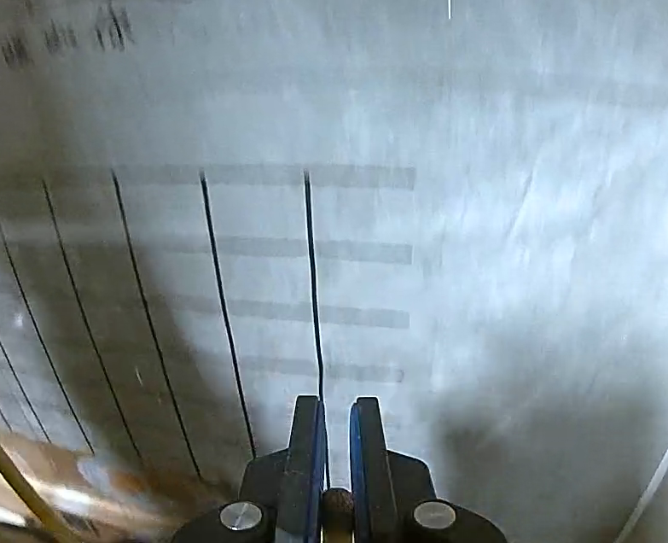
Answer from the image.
Which object lies further away from the lens, pixel 12,235 or pixel 167,150?
Pixel 12,235
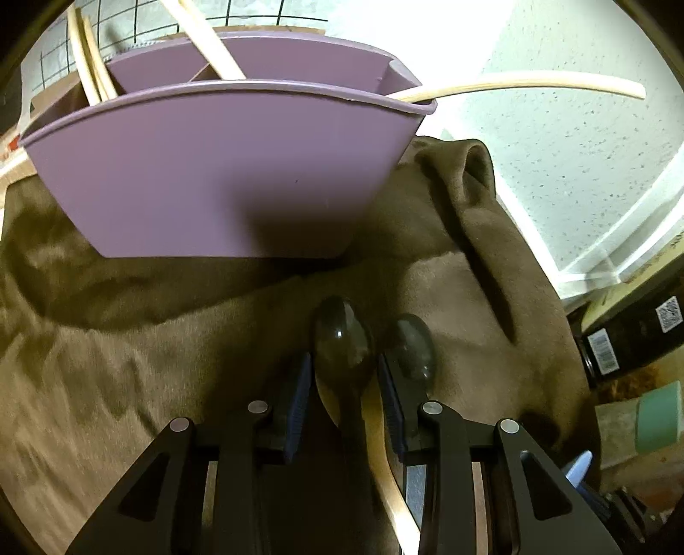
Which object lies further away from the lens, pixel 249,417 or pixel 317,343?
Pixel 317,343
